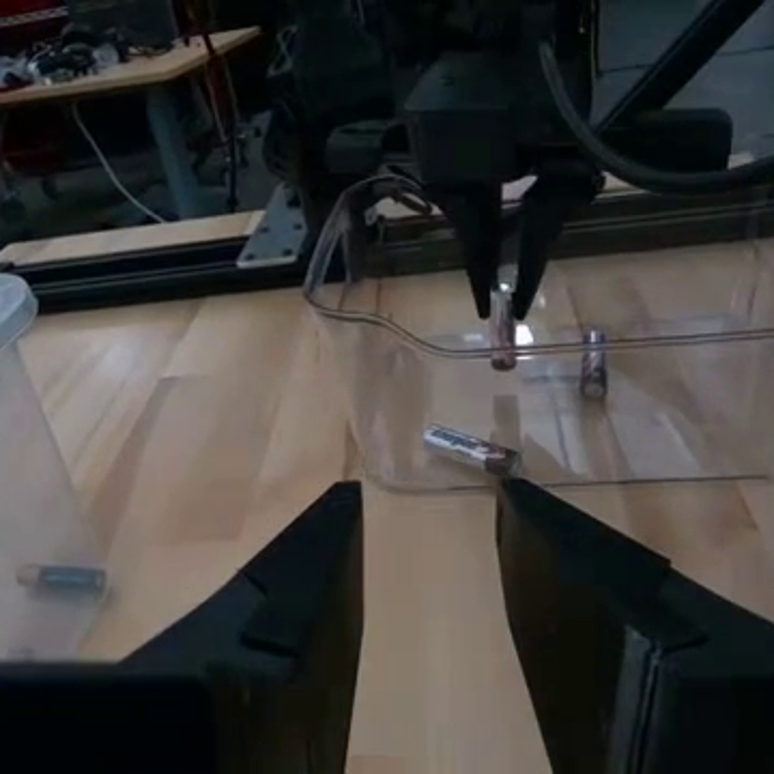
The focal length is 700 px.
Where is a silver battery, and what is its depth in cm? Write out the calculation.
Position in the image: (450, 443)
Edge pixels: (423, 435), (521, 468)
Apparent size = √((521 - 423)² + (468 - 435)²) = 103 px
Physical size ≈ 5.0 cm
Distance = focal length × physical size / apparent size = 700 × 5.0 / 103 = 34.0 cm
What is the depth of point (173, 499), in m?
0.37
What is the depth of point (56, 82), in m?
2.25
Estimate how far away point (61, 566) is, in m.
0.30
